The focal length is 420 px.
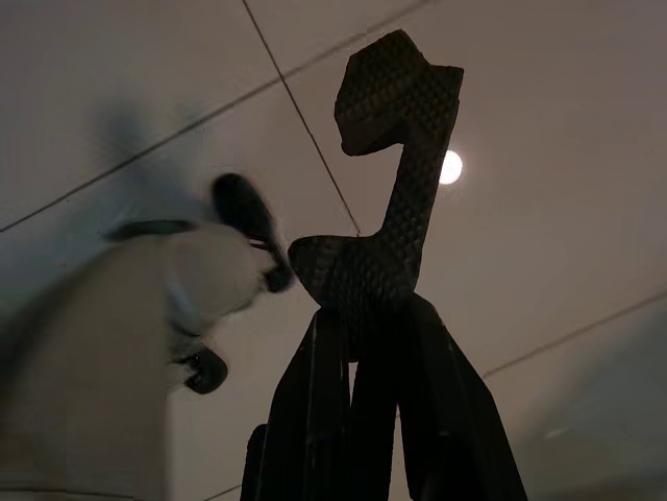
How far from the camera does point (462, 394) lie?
0.072 metres

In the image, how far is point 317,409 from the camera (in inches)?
2.80

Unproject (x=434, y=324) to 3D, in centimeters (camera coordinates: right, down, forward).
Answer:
(2.0, 1.6, 8.7)

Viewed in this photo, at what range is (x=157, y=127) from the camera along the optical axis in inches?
23.92

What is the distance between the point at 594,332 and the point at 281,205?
1.956ft

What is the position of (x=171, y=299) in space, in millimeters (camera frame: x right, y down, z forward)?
(-103, 34, 264)

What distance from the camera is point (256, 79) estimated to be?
1.959 feet

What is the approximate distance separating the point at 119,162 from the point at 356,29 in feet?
1.277

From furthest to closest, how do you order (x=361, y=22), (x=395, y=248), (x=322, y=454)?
1. (x=361, y=22)
2. (x=395, y=248)
3. (x=322, y=454)

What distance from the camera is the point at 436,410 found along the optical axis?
0.069m

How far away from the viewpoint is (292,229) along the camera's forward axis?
630 millimetres

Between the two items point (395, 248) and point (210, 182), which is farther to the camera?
point (210, 182)

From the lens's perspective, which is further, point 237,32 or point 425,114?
point 237,32

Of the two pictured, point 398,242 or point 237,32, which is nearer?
point 398,242

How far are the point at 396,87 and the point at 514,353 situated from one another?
71.8 centimetres

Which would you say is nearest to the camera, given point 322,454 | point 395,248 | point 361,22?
point 322,454

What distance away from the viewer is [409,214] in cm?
10.1

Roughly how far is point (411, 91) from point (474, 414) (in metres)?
0.082

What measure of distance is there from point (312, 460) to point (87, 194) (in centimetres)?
67.6

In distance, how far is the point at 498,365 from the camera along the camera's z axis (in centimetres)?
73.0

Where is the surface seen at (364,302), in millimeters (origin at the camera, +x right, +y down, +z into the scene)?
(6, 13, 95)

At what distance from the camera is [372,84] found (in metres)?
0.116

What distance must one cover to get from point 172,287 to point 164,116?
1.393 feet
